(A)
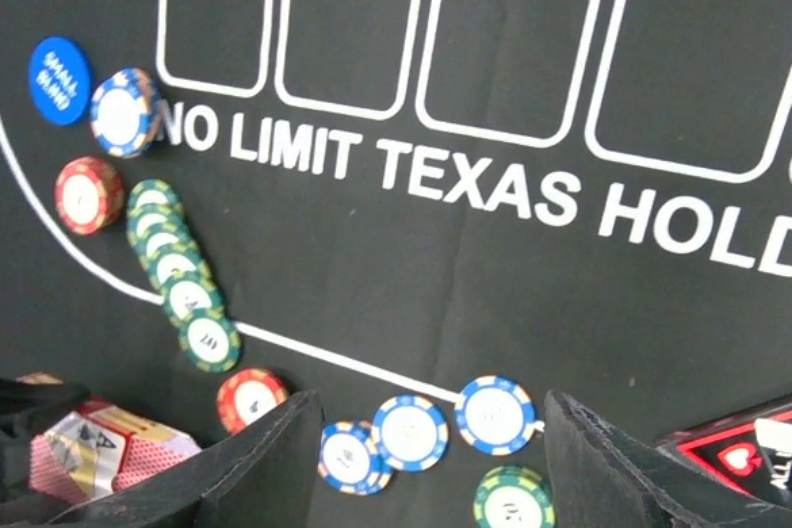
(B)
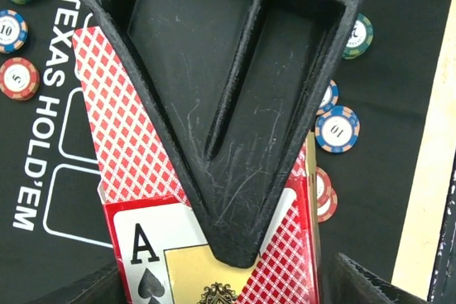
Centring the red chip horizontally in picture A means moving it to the right.
